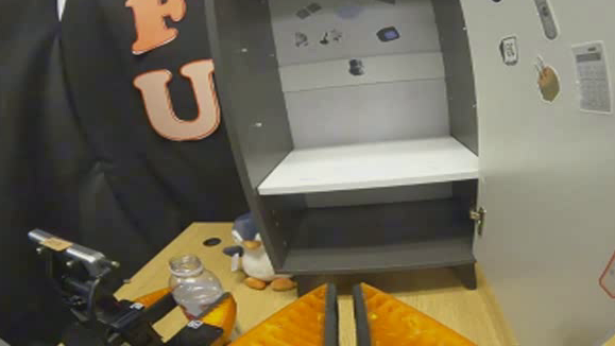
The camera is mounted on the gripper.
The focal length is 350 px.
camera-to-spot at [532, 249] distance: 34.7 centimeters.
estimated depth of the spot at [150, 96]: 104.0 centimeters.
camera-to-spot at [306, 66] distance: 85.6 centimeters.
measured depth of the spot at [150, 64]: 100.8 centimeters.
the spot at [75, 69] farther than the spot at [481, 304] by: 38.9 centimeters.
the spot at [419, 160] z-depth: 65.4 centimeters.
